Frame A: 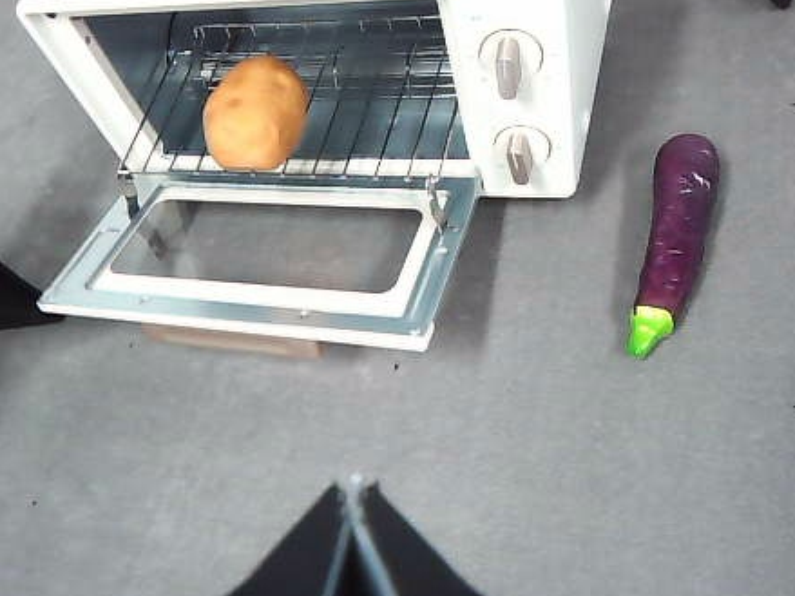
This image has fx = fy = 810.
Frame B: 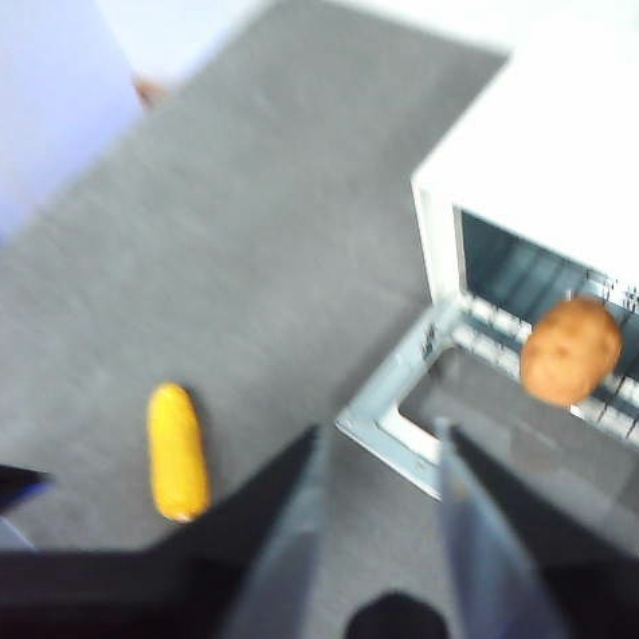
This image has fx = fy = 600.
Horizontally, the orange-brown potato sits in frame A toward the left.
